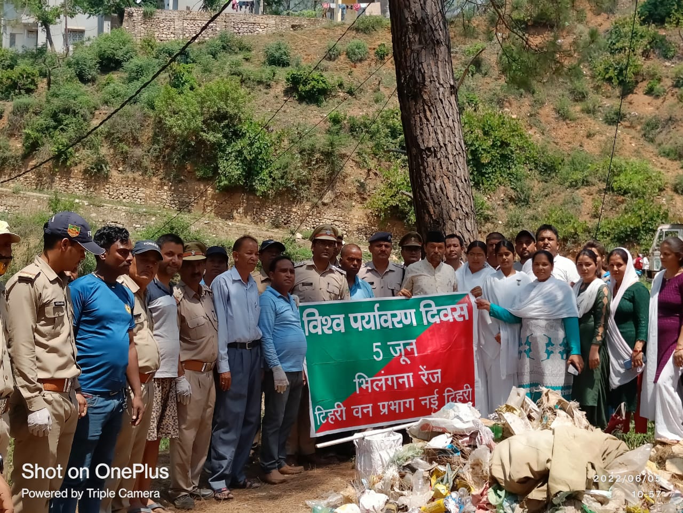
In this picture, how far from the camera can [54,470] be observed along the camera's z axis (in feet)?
11.5

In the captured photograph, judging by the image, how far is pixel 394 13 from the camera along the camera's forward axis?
23.7ft

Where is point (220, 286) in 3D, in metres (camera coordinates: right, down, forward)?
(-0.91, 0.23, 5.07)

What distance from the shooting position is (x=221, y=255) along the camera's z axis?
5.95 meters

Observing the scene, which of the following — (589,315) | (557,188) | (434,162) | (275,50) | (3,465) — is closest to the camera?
(3,465)

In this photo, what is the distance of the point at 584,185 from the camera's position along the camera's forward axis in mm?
27984

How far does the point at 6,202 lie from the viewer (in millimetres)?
26750

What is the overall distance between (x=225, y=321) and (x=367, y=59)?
31.3 metres

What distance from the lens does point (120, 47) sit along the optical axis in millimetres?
36000

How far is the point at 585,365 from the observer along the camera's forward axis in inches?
226

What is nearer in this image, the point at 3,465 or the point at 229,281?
the point at 3,465

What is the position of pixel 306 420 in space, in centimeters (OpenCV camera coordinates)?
(-30, 140, 580)

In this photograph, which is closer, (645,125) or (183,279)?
(183,279)

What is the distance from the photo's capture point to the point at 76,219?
360 cm

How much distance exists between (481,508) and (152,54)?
3600 cm

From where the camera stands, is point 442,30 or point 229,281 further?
point 442,30

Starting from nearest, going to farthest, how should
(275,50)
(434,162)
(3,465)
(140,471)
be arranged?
(3,465) < (140,471) < (434,162) < (275,50)

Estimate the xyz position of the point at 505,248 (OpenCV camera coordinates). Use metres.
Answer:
(1.45, -0.07, 6.02)

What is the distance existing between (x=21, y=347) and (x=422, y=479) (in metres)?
2.50

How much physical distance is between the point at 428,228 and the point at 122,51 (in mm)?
32786

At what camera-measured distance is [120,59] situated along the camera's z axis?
35594 mm

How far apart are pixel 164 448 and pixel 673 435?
4470 millimetres

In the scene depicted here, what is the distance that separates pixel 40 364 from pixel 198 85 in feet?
97.9
